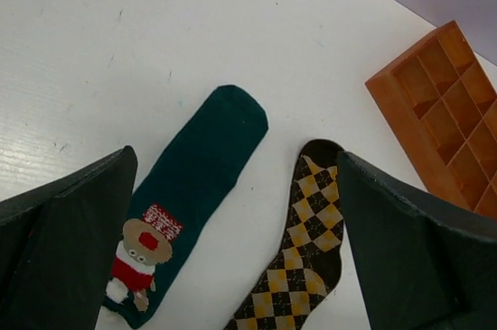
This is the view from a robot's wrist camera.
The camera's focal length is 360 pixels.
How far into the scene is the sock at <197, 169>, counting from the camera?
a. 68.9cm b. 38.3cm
b.
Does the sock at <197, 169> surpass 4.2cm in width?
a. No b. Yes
b.
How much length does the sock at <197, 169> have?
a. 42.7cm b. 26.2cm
b.
